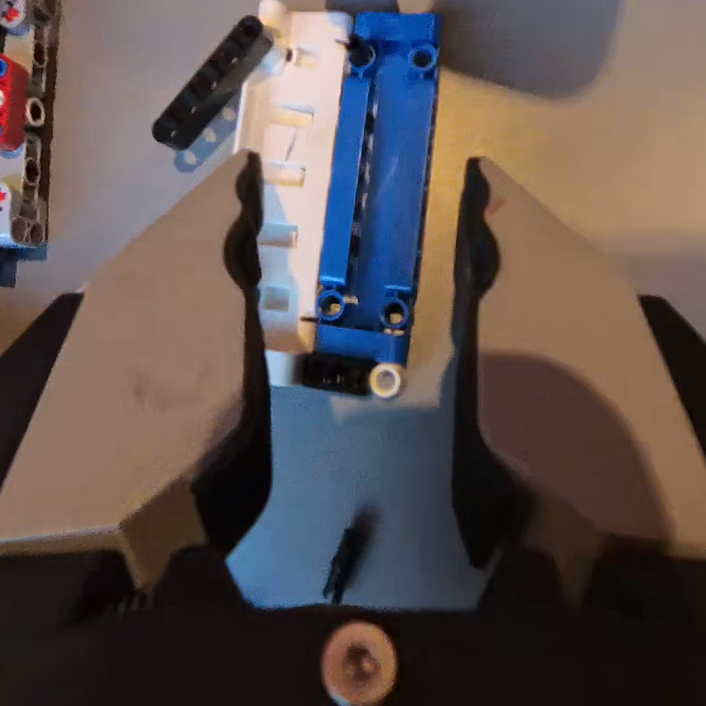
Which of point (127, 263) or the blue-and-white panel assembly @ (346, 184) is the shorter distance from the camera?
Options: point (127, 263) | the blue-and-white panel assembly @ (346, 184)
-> point (127, 263)
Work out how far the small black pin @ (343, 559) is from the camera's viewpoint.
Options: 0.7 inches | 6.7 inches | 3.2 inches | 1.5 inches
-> 6.7 inches
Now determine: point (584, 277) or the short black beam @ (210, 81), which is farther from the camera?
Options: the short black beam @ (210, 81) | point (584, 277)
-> the short black beam @ (210, 81)
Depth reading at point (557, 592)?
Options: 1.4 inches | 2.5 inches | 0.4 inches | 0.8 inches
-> 2.5 inches
